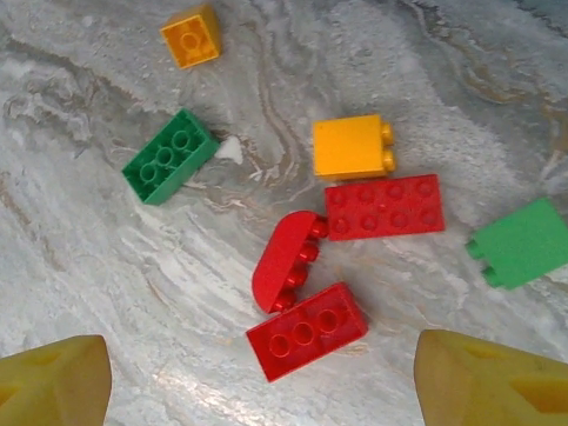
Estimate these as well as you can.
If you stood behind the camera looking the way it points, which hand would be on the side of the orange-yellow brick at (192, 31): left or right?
Left.
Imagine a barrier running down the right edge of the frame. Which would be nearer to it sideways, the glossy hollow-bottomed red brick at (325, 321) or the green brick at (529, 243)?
The green brick.
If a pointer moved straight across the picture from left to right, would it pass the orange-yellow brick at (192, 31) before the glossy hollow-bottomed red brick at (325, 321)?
Yes.
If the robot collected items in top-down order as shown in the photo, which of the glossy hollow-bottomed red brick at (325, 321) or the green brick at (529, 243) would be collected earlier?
The green brick.
